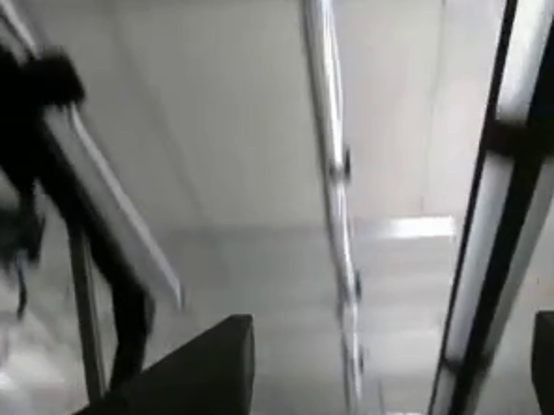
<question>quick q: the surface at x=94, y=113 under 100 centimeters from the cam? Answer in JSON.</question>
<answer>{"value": false}</answer>
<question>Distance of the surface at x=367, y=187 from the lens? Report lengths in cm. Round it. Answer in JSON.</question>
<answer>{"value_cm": 243}</answer>
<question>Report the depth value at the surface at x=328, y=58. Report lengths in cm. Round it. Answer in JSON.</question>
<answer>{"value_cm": 193}</answer>
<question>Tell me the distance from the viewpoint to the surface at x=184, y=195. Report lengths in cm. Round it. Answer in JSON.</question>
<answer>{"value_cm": 254}</answer>
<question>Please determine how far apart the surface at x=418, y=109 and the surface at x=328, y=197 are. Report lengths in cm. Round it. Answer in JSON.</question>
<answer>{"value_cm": 58}</answer>
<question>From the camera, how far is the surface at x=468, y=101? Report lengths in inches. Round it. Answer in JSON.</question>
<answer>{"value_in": 80}</answer>
